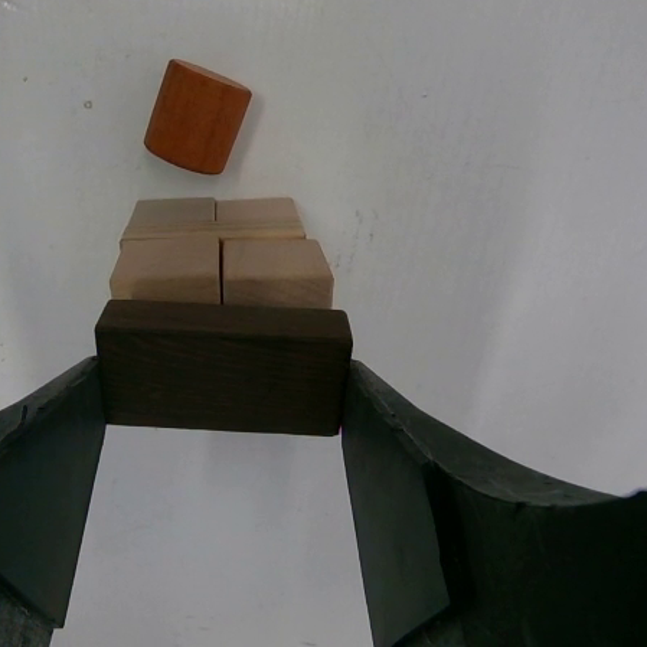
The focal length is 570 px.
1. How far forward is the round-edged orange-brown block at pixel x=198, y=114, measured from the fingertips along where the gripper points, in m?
0.077 metres
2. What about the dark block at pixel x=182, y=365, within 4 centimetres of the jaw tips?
yep
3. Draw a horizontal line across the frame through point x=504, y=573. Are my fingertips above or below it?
above
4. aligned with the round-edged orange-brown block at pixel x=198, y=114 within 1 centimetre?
nope
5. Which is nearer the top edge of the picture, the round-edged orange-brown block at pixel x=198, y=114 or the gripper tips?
the round-edged orange-brown block at pixel x=198, y=114
